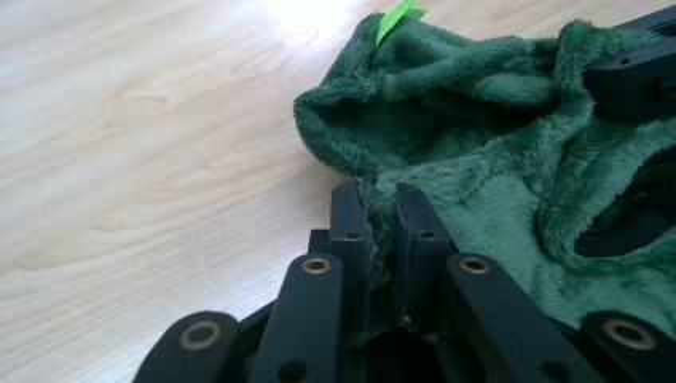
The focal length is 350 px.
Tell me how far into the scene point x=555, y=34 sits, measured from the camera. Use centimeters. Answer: Estimated at 22.7 cm.
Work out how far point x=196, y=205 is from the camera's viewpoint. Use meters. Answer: I'd say 0.160 m.
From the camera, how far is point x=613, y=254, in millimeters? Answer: Depth: 109 mm.
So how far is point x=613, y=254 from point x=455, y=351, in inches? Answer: That's roughly 3.1 in.
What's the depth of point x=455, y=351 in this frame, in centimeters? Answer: Roughly 6.6 cm from the viewpoint.
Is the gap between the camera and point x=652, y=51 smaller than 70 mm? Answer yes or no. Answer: no
